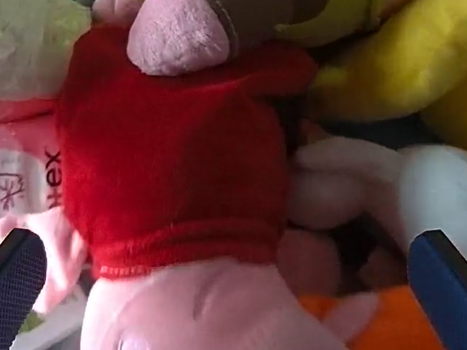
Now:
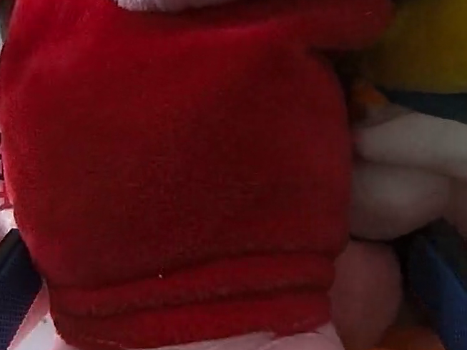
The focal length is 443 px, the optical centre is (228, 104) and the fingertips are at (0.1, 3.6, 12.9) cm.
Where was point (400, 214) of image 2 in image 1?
[325, 203]
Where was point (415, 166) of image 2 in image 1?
[334, 170]
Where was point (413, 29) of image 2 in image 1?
[339, 78]
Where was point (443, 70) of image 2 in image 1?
[359, 105]
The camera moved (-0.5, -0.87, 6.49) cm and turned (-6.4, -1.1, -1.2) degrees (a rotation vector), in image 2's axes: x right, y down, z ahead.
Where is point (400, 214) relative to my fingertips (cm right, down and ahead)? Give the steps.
Match in image 1: (325, 203)
Lens distortion: too large to triangulate
Depth by eye: about 11.2 cm
Right of the camera: about 4.7 cm
Down from the camera: about 3.0 cm
Offset = (right, down, depth) - fingertips = (4.7, 3.0, 11.2) - (0.1, 3.6, 12.9) = (4.6, -0.6, -1.7) cm
If I closed now, would that point be between the fingertips? maybe
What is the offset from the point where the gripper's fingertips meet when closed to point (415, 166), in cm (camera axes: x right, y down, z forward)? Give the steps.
Match in image 1: (334, 170)
Lens distortion: too large to triangulate
Depth by eye: about 11.7 cm
Right of the camera: about 5.3 cm
Down from the camera: about 1.8 cm
Offset = (right, down, depth) - fingertips = (5.3, 1.8, 11.7) - (0.1, 3.6, 12.9) = (5.2, -1.8, -1.2) cm
If I closed now, would that point be between the fingertips? no
